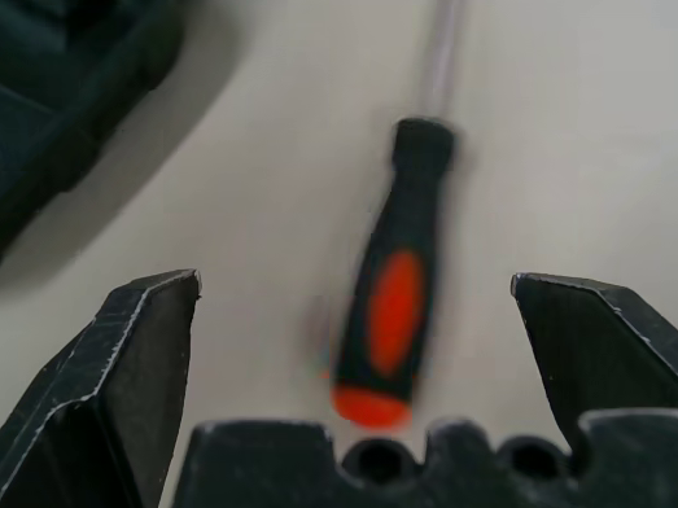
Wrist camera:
distance from camera to the point at (326, 290), in mm? Answer in JSON.

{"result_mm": 145}

I'm trying to tell which is farther from the camera, the point at (166, 437) or the point at (8, 115). Answer in JSON.

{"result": "point at (8, 115)"}

Which is closer to the camera if you compare the point at (648, 309) and the point at (187, 123)? Answer in JSON.

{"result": "point at (648, 309)"}

I'd like the distance from the camera to the point at (71, 31). (in mm) Answer in JSON.

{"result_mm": 156}

